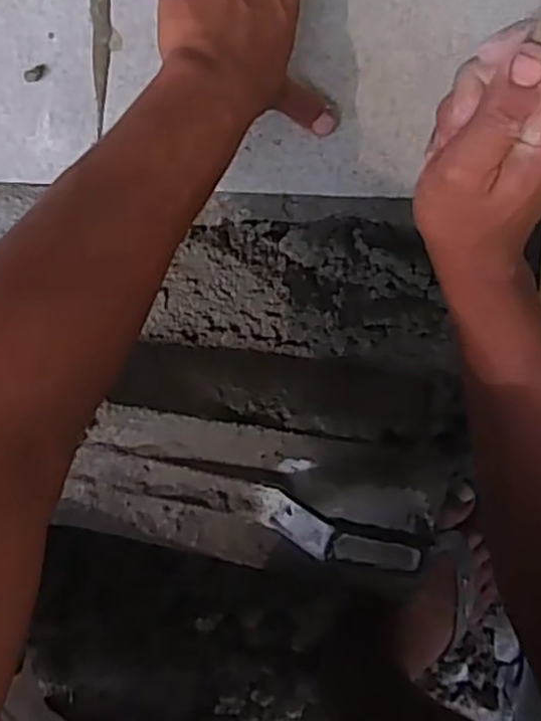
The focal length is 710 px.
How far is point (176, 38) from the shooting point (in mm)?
390

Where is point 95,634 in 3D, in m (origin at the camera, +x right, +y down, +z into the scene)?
(-0.163, 0.251, 0.683)

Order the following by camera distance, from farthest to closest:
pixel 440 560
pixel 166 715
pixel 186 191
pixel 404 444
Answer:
pixel 166 715 > pixel 440 560 > pixel 404 444 > pixel 186 191

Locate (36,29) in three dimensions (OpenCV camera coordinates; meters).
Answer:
(-0.160, -0.226, 0.464)

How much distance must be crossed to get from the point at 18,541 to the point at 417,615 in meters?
0.430

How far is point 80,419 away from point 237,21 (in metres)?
0.248

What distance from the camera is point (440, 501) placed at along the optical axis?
56.2 cm

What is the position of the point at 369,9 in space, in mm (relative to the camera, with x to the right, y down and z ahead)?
(71, -253, 491)

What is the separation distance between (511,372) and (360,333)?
192 millimetres

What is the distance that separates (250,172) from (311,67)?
86mm

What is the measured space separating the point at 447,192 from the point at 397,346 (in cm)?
25.6

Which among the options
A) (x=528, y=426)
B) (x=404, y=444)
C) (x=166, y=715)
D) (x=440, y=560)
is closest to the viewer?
(x=528, y=426)

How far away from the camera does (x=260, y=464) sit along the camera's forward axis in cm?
52.4

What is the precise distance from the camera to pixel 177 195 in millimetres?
337

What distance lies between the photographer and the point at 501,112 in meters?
0.309

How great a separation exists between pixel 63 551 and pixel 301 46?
1.541 feet

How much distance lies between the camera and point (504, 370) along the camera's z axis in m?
0.377

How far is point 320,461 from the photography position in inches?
21.19

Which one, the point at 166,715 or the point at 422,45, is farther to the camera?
the point at 166,715

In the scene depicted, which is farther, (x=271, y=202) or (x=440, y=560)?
(x=440, y=560)

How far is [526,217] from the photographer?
0.346 meters

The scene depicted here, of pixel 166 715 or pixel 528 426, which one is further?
pixel 166 715

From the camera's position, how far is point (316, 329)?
0.567 meters
